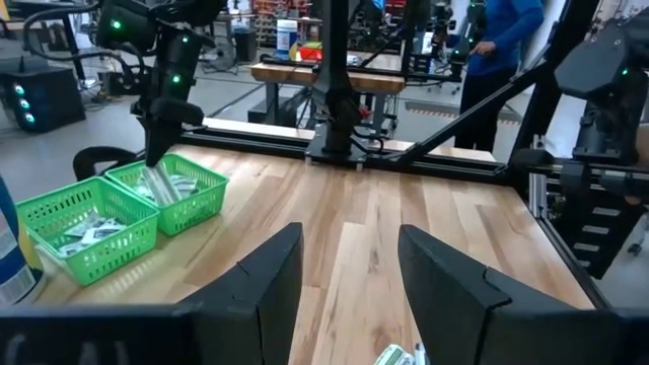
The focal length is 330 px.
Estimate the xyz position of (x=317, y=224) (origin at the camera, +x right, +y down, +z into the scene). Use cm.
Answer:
(-1.3, 6.0, 50.0)

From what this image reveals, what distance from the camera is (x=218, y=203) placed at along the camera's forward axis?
49.8cm

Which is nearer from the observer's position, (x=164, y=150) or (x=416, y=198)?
(x=164, y=150)

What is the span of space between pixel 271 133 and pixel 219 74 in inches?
190.02

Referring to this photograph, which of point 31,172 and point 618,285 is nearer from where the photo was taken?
point 618,285

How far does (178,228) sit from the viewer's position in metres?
0.454

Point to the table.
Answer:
[426, 223]

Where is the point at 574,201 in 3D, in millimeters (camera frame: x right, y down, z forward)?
(479, 31, 628)

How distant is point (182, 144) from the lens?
2.407ft

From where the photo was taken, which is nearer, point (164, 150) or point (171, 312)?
point (171, 312)

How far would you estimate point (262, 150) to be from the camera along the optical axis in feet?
2.352

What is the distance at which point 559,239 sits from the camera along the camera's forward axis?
495 millimetres

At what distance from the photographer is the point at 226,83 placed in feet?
15.706

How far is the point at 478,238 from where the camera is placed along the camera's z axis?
19.37 inches

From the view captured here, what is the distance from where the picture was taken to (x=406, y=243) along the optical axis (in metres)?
0.098

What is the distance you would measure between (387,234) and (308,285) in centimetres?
15.5

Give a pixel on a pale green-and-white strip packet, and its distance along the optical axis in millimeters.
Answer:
[159, 185], 481 millimeters

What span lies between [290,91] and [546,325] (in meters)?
2.272

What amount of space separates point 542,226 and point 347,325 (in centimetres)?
38.7
